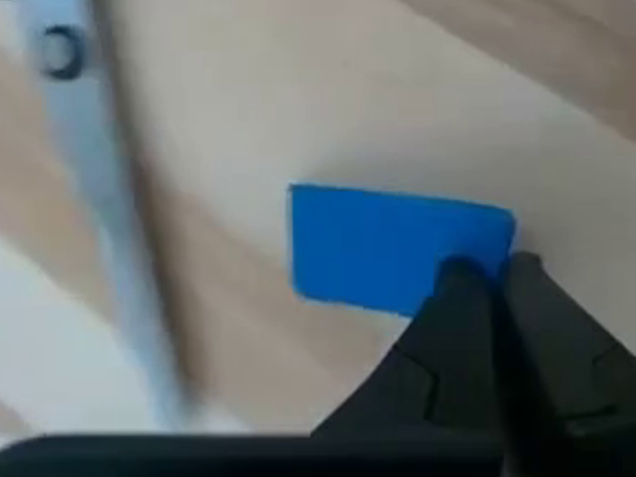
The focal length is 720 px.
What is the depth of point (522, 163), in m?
0.12
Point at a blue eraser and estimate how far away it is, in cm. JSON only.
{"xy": [377, 240], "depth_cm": 11.9}
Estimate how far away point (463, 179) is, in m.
0.12
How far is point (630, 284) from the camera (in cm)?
11.3
